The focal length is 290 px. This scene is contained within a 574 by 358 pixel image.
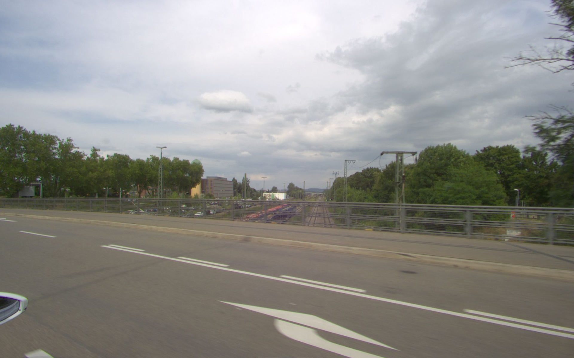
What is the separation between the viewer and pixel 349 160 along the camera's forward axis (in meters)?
72.1

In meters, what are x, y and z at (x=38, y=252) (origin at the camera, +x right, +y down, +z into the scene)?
(-6.21, 1.64, 7.32)

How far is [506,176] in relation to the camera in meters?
60.3

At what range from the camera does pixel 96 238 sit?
32.3 ft

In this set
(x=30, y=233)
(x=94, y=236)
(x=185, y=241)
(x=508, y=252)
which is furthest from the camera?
(x=30, y=233)

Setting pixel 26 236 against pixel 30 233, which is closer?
pixel 26 236

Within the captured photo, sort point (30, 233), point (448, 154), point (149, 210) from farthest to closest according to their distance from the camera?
1. point (448, 154)
2. point (149, 210)
3. point (30, 233)

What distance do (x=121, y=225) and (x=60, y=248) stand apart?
5.90 meters

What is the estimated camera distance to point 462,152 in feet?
177

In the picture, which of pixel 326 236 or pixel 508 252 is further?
pixel 326 236

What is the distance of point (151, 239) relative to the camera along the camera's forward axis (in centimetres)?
987

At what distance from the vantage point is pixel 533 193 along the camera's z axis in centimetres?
5403

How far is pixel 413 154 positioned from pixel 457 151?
3798 cm

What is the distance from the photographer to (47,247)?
26.6 feet

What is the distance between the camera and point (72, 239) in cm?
953

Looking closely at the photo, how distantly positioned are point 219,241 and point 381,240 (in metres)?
5.25

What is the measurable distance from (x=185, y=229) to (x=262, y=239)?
149 inches

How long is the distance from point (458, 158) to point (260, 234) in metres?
53.5

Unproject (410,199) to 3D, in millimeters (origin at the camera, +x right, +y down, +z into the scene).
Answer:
(23552, 2831, 56113)

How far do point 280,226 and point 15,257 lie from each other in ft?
27.5

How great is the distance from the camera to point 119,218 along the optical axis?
51.3ft

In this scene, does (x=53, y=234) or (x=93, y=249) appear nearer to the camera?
(x=93, y=249)

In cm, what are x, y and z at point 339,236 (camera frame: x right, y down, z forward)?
(176, 171, 1000)
